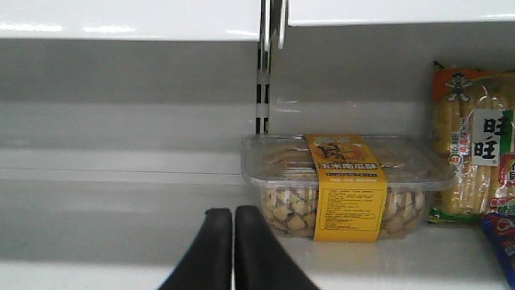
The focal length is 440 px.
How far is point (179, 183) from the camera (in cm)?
66.7
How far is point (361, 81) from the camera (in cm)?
59.8
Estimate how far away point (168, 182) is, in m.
0.67
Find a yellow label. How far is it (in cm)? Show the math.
Pixel: (351, 175)
Edges: (319, 188), (386, 188)
Span in pixels = 386 - 319 = 67 px
Physical span: about 7.0 cm
Depth = focal length * physical span / span in pixels = 440 * 7.0 / 67 = 46.0 cm
